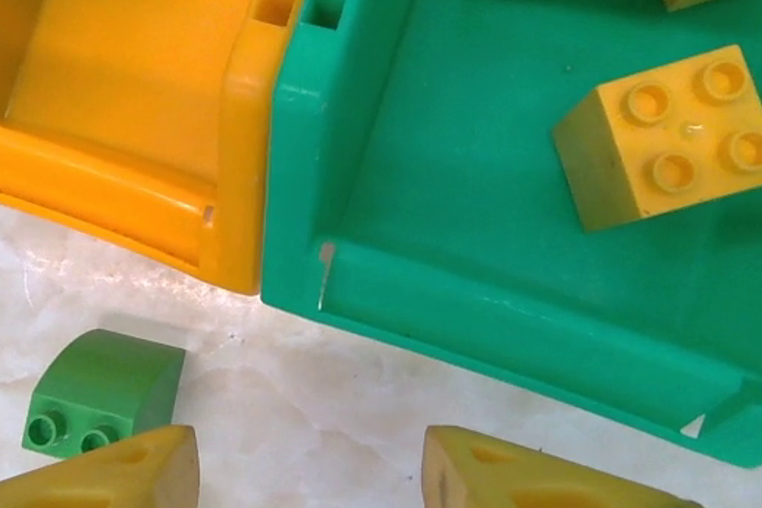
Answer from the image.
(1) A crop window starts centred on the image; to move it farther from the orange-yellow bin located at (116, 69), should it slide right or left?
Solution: right
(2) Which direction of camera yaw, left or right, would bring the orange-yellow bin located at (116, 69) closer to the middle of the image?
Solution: left
